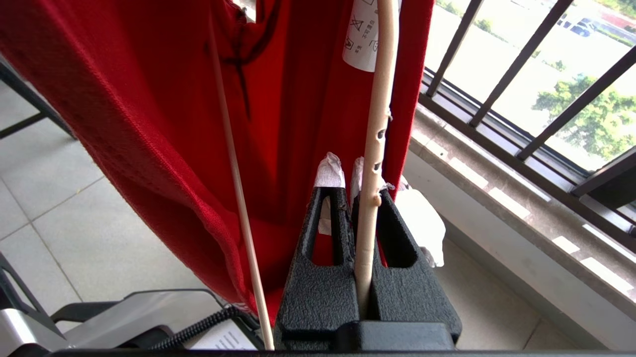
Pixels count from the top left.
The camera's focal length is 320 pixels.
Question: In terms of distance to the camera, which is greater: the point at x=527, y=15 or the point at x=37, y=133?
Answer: The point at x=37, y=133

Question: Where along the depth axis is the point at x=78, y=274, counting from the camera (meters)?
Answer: 0.867 m

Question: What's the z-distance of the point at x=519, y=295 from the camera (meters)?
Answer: 0.892 m

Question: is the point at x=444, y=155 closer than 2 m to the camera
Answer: Yes

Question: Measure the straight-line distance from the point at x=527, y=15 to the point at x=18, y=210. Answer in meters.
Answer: 1.375 m

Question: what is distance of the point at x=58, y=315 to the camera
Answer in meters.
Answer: 0.615 m

